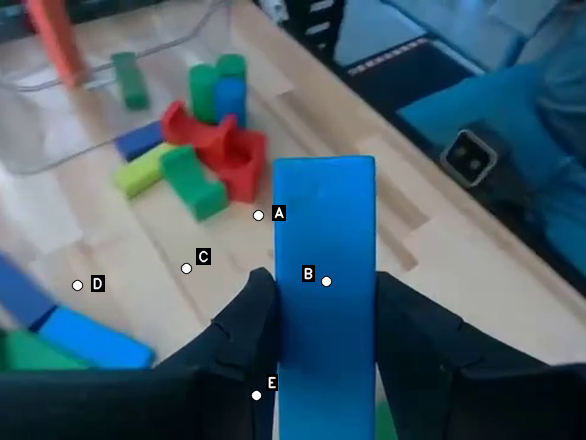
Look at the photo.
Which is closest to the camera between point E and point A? Point E
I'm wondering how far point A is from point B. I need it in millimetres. About 258 mm
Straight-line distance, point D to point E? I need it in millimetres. About 282 mm
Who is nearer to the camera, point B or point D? Point B
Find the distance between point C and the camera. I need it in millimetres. About 313 mm
